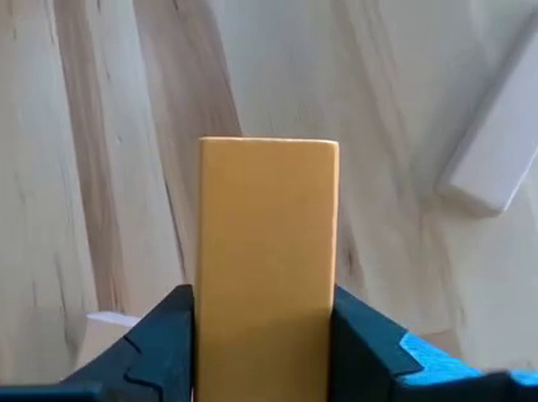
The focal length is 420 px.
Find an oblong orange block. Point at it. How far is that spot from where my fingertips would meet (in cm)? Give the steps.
Where the fingertips would meet: pixel (253, 301), depth: about 10.9 cm
Oblong orange block: pixel (265, 255), depth: about 8.5 cm
Forward = object depth - fingertip depth = 8.5 - 10.9 = -2.4 cm
Right of the fingertips: about 0.0 cm
Down from the fingertips: about -1.3 cm
Distance = sqrt(forward^2 + right^2 + down^2) = sqrt((-2.4)^2 + 0.0^2 + (-1.3)^2) = 2.7 cm
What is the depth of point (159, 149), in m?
0.218
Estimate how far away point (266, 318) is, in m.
0.086
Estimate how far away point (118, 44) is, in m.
0.227
